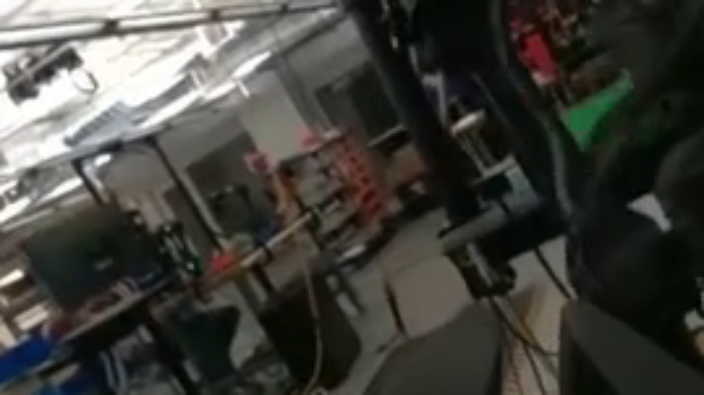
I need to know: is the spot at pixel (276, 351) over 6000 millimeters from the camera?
No
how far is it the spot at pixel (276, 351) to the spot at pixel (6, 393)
140.4 centimeters
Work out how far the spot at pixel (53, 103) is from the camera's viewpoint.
490.8 centimeters
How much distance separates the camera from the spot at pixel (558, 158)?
61.5 centimeters
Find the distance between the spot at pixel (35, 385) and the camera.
458.8 centimeters
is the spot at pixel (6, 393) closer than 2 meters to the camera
No
